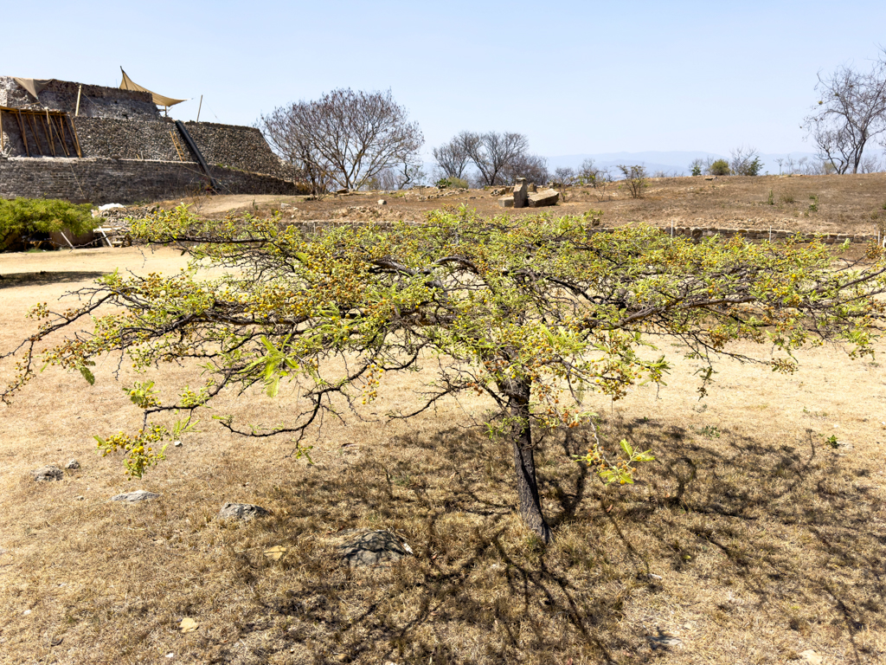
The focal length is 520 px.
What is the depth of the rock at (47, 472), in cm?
564.1
